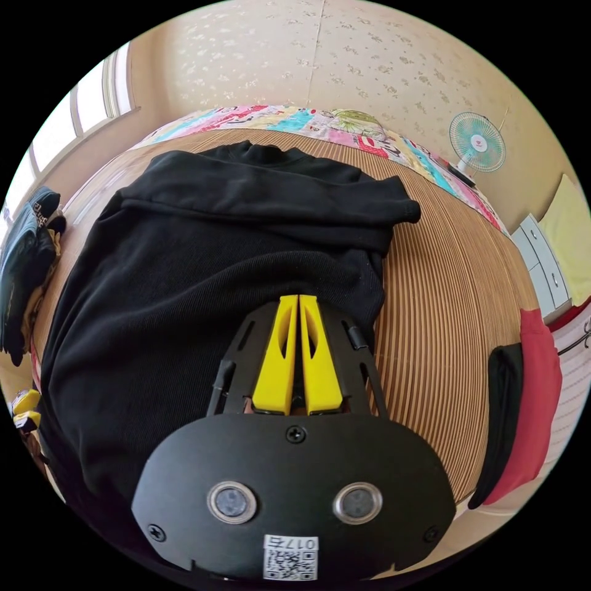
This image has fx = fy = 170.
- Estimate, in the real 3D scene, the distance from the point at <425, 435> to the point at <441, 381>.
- roughly 77 millimetres
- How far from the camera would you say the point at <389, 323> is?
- roughly 203 millimetres
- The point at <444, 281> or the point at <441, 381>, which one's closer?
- the point at <441, 381>
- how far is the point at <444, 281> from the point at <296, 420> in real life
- roughly 350 millimetres
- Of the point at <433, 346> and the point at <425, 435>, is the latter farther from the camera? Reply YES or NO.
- NO
